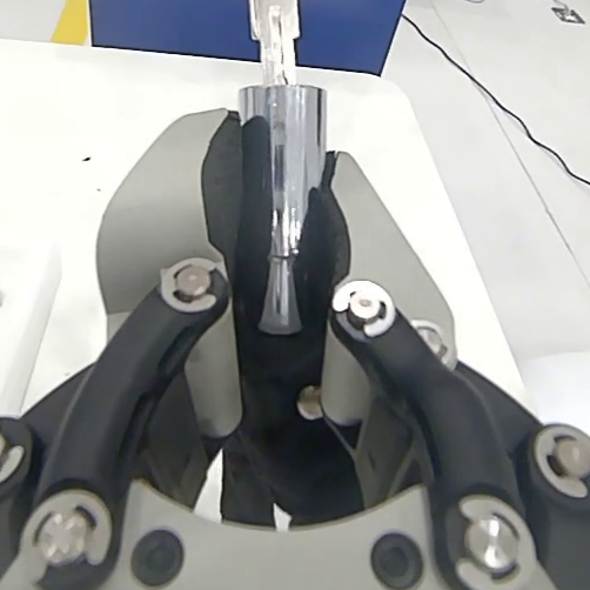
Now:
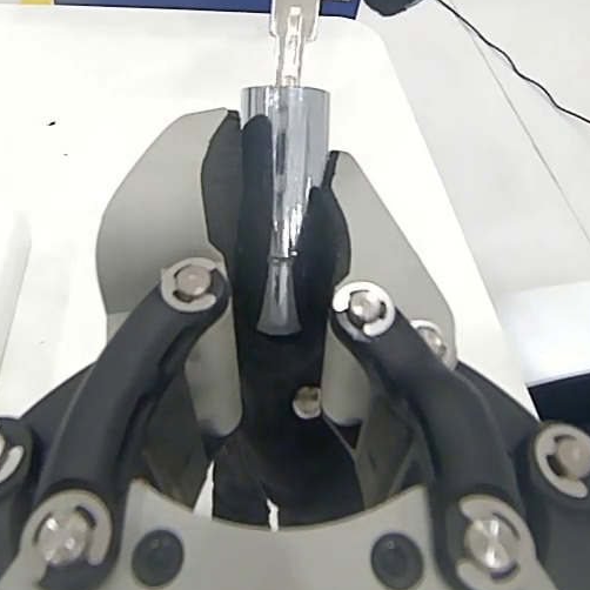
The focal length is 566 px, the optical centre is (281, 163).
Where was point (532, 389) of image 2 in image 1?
hidden
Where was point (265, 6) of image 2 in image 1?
hidden
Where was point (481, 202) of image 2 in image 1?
[493, 265]
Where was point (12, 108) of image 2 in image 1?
[48, 142]
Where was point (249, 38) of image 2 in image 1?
hidden
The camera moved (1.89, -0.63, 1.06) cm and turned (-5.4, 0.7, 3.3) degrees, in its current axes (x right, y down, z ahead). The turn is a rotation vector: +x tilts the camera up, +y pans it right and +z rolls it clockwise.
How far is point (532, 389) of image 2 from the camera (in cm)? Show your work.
Same point in image 1: hidden, so can't triangulate
Estimated depth ≈ 65.2 cm
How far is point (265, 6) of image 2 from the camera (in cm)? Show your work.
Same point in image 1: hidden, so can't triangulate
Estimated depth ≈ 74.1 cm
